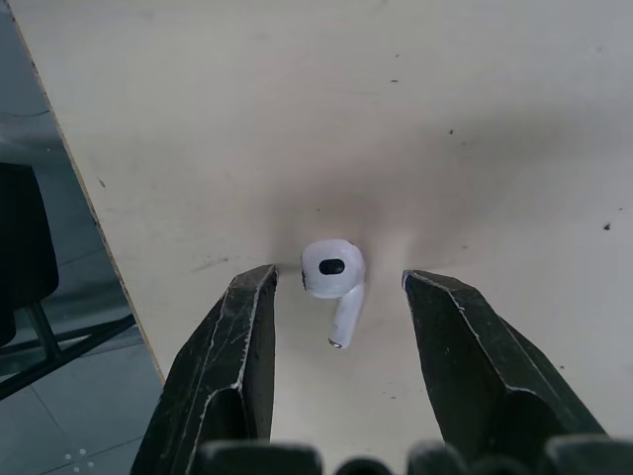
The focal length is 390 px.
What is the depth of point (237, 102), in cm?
9.2
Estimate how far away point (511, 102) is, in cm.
9.3
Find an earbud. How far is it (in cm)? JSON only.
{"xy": [332, 264], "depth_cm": 10.3}
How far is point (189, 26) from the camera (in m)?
0.085
